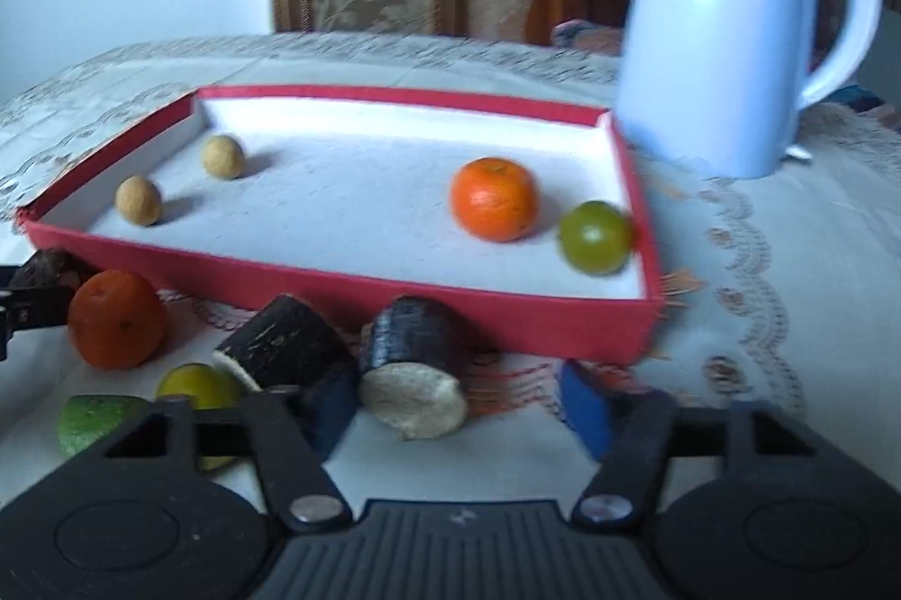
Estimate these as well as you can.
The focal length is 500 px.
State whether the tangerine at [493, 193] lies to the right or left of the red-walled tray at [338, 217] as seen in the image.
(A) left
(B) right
(B)
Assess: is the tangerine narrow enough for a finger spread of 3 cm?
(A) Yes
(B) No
(B)
